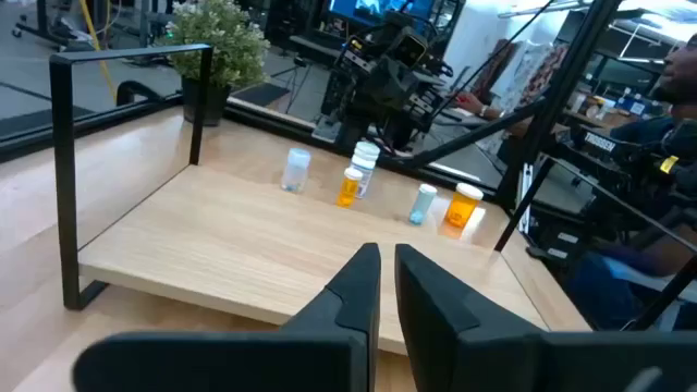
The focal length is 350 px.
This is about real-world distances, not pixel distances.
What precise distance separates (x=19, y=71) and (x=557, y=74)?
3899 millimetres

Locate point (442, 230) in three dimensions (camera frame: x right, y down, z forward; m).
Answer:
(0.151, 0.051, 0.580)

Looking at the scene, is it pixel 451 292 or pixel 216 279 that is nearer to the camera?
pixel 451 292

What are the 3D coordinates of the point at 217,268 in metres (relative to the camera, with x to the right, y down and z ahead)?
(-0.106, 0.055, 0.278)

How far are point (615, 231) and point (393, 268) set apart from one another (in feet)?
2.35

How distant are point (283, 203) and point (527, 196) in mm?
288

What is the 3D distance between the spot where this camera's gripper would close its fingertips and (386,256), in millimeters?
263

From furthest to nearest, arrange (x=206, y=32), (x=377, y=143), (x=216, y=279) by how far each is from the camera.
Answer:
(x=377, y=143)
(x=206, y=32)
(x=216, y=279)

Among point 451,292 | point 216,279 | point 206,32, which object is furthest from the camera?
point 206,32

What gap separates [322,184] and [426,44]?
281mm

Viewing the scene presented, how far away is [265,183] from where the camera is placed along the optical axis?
535mm

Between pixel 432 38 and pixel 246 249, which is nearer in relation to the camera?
pixel 246 249

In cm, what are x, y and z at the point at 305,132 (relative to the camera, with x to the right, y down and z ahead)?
(-10.0, -14.6, 77.1)

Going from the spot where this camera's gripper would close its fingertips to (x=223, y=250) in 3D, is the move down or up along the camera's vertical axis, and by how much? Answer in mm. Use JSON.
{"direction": "down", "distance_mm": 25}

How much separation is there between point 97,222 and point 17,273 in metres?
0.08

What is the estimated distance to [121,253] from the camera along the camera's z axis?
26.0cm

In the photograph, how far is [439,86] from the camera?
598 millimetres

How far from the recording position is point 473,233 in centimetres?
60.4

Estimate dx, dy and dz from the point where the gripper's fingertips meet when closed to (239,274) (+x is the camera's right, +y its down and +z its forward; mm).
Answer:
(-99, 41, 170)

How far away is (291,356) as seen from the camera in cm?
3.5

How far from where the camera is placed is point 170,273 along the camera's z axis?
0.845ft

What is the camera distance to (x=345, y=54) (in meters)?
0.56

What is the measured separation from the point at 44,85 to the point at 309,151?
3245 mm

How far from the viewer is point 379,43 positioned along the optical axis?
0.58m

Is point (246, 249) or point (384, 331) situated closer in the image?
point (384, 331)

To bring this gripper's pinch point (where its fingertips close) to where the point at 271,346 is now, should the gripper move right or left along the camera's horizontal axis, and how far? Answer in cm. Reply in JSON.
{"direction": "left", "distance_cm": 1.8}

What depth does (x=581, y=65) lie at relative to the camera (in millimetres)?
654
